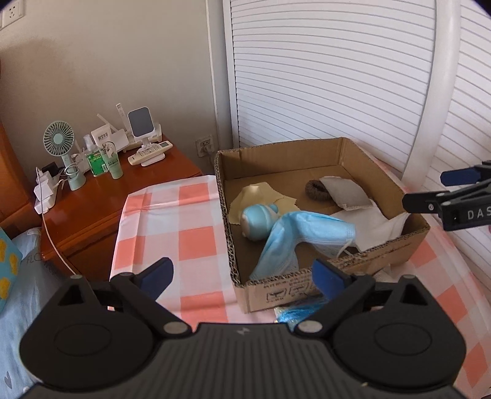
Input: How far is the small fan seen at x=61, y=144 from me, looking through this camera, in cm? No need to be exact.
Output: 47
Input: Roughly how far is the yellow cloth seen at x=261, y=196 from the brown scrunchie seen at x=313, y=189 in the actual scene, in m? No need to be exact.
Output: 0.09
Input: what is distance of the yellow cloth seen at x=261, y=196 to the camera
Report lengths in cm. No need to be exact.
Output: 33
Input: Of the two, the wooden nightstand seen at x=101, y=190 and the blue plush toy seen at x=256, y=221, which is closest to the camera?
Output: blue plush toy
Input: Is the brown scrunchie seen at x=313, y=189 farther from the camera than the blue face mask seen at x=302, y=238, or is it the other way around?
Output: brown scrunchie
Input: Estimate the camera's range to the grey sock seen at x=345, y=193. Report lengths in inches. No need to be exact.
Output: 13
